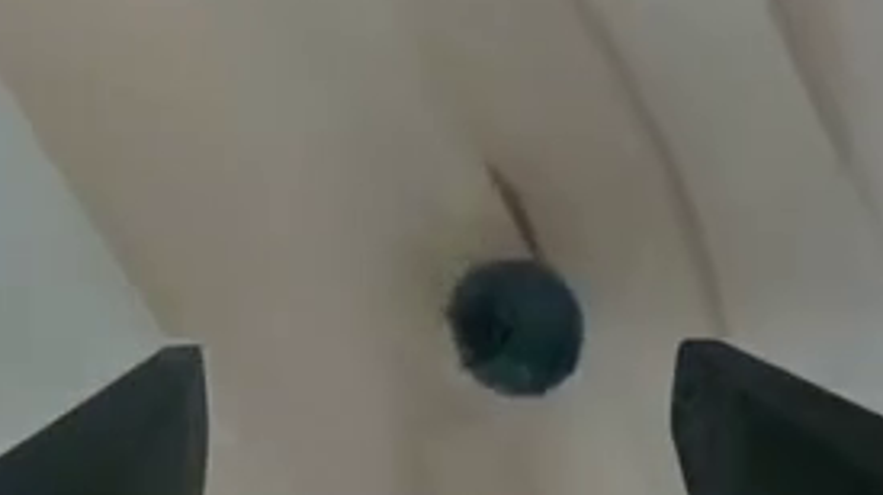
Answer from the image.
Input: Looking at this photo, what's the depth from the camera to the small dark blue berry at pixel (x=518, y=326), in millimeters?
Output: I'd estimate 116 millimeters.
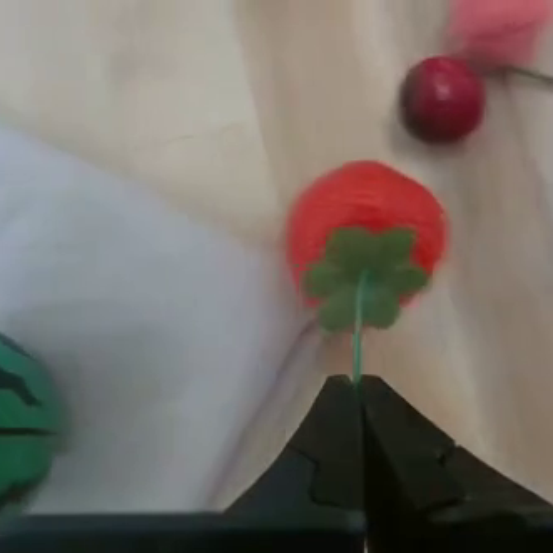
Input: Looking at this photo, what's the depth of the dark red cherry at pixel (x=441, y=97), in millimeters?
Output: I'd estimate 148 millimeters.
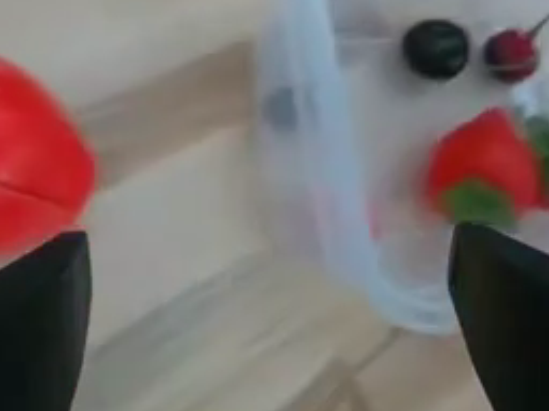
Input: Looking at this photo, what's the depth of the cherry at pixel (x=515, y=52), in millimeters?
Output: I'd estimate 274 millimeters.
